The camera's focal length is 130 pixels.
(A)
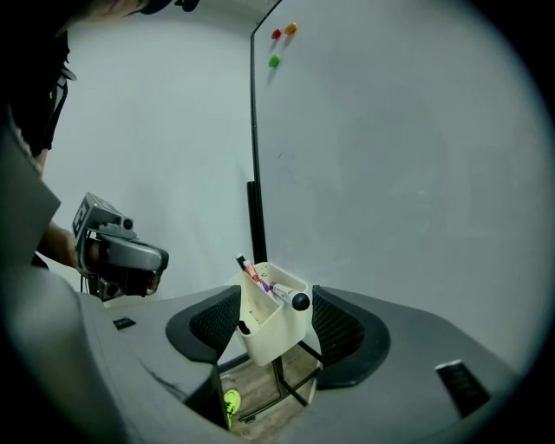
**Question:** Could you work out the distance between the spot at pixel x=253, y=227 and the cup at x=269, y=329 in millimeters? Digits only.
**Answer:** 184

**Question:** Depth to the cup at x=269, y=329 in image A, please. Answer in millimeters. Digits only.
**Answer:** 128

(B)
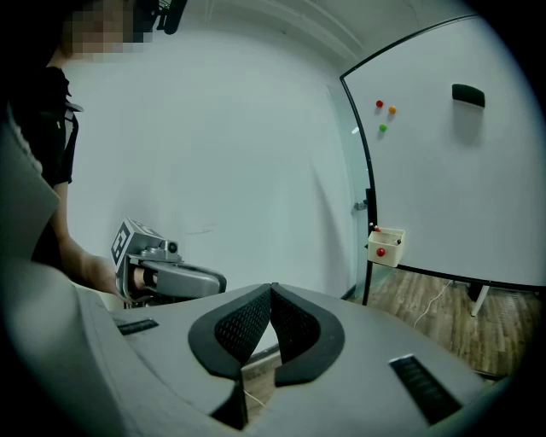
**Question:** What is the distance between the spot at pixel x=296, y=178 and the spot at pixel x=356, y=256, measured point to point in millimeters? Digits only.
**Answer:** 1073

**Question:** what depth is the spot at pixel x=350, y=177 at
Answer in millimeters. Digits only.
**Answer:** 1124

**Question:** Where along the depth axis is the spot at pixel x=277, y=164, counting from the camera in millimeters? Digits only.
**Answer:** 753

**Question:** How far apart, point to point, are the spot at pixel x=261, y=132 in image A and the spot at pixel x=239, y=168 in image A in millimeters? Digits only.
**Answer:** 510

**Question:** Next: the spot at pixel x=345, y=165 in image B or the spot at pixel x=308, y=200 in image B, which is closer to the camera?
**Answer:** spot at pixel x=308, y=200 in image B

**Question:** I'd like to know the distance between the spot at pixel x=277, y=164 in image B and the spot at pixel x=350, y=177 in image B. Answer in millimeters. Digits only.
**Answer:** 817

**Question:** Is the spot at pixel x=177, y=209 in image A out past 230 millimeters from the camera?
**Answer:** yes

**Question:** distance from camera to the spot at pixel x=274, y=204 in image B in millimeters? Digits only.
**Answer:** 747

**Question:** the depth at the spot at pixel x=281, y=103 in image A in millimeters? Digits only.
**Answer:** 166

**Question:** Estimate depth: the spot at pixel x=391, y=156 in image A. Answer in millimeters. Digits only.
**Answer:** 78

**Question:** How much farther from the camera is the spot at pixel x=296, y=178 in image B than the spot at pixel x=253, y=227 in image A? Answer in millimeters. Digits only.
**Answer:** 555

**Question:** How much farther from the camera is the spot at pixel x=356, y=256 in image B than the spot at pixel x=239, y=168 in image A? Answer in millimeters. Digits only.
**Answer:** 531

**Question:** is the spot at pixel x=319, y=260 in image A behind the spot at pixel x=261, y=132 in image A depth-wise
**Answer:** no

